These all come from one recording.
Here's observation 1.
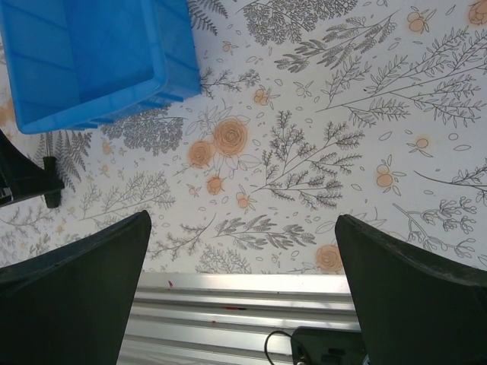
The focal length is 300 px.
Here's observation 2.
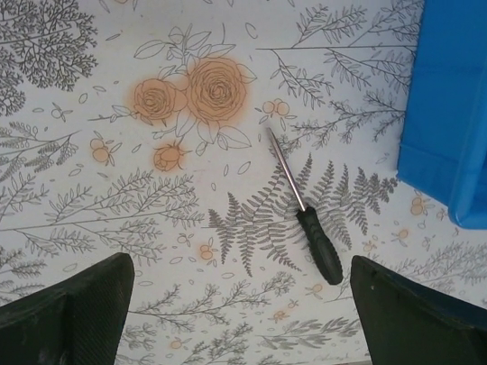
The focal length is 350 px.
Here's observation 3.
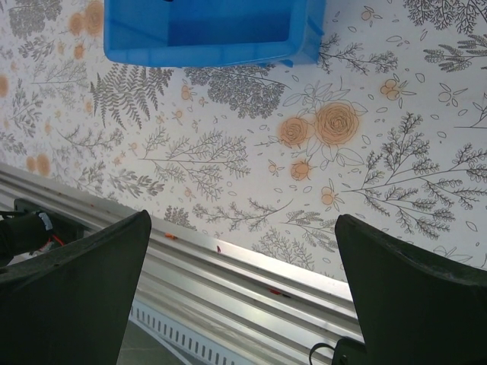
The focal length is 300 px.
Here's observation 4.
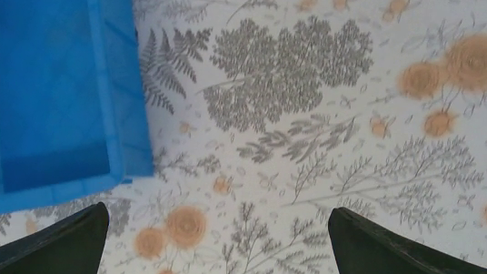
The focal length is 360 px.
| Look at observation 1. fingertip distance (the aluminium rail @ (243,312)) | 22.3 cm |
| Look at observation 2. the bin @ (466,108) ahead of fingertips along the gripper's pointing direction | 9.7 cm |
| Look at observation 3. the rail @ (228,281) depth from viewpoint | 35.7 cm |
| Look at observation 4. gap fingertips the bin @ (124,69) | 21.7 cm |
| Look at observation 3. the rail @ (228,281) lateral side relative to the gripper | Left |
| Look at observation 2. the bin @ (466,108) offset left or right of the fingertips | Right by 13.0 cm |
